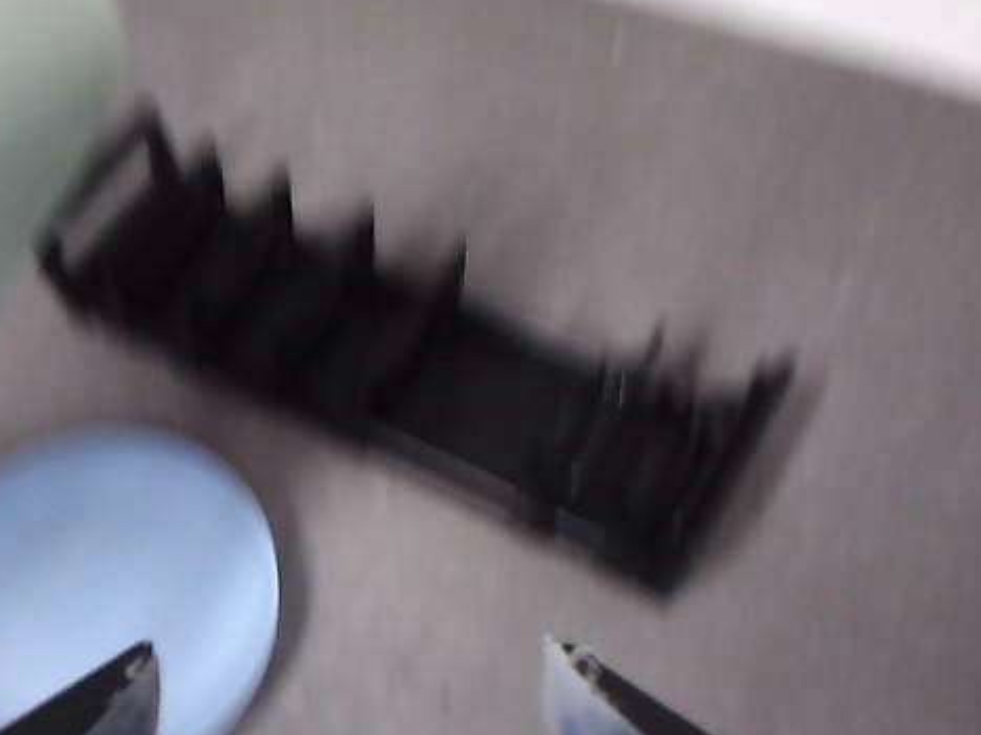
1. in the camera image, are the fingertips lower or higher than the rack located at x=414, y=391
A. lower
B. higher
A.
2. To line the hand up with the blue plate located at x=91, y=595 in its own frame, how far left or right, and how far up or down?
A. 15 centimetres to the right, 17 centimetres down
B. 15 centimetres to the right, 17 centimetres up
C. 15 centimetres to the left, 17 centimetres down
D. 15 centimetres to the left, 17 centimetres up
C.
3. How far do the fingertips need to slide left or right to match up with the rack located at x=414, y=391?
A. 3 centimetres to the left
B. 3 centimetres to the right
B.
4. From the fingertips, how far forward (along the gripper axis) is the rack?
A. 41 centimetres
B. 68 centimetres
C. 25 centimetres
A.
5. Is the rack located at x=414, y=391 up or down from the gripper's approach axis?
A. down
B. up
A.
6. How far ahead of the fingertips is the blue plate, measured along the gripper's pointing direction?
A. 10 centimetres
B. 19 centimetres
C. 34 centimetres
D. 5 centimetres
C.
